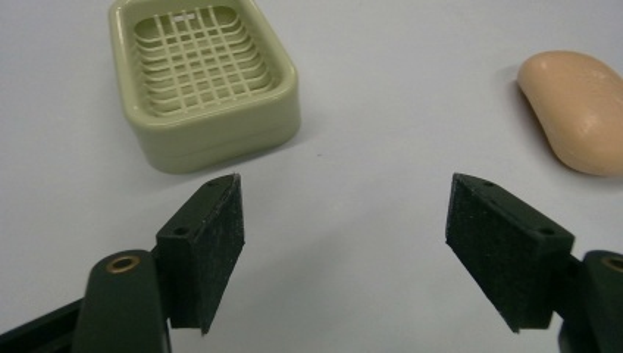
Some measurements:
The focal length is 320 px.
From the viewpoint of this photo, the point at (332, 216) is 15.3 centimetres away.
A string stretched from the point at (457, 21) to the point at (281, 316) would measure 25.7 centimetres.
The point at (65, 38) and the point at (573, 318) are 30.2 centimetres apart.
The camera sees the point at (281, 316) at a depth of 12.7 centimetres.
Between the point at (573, 318) and the point at (65, 38), the lens is nearest to the point at (573, 318).
A string stretched from the point at (206, 113) to the point at (332, 216) would measure 7.5 centimetres.
Of the pair the point at (206, 113) and the point at (457, 21), the one farther out is the point at (457, 21).
